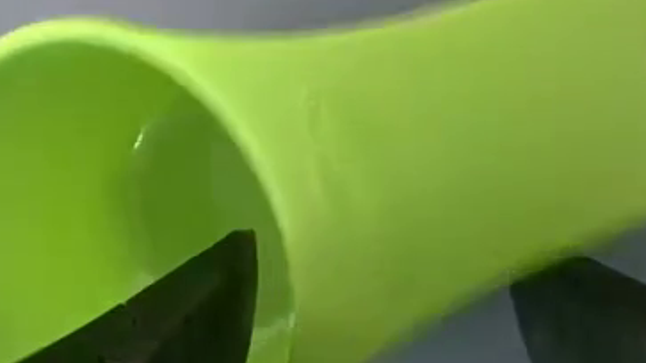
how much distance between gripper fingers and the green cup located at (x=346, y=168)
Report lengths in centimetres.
4.5 centimetres
